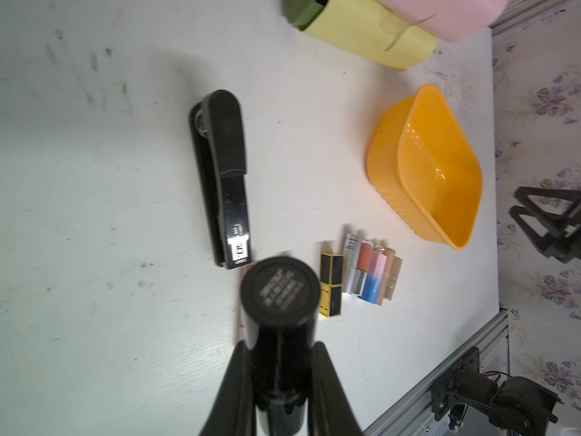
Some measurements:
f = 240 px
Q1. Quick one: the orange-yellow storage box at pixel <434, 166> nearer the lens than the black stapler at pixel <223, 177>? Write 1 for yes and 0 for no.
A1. 0

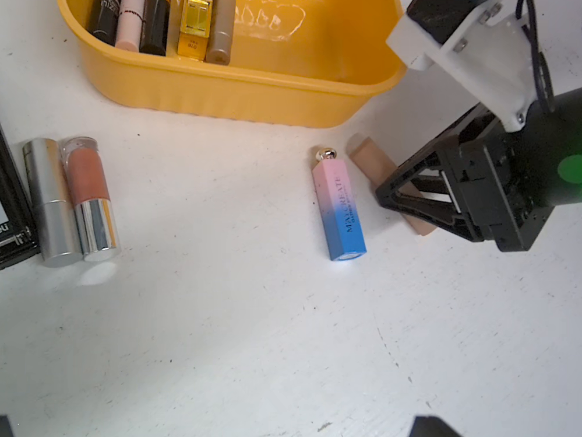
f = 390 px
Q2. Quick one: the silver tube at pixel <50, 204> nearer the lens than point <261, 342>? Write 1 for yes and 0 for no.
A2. 1

